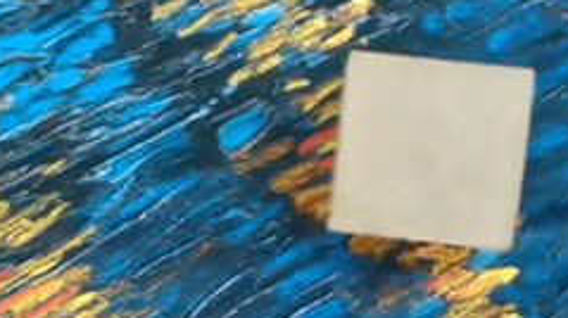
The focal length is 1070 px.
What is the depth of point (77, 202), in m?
0.404
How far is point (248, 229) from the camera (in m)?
0.403
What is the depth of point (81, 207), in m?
0.405
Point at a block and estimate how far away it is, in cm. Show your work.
Position in the image: (433, 112)
Opposite edges: (341, 141), (523, 160)
Size in the image = √((523 - 341)² + (160 - 141)²) = 183 px
True size ≈ 5.8 cm
Distance from the camera = focal length · true size / size in the image = 1070 · 5.8 / 183 = 33.9 cm
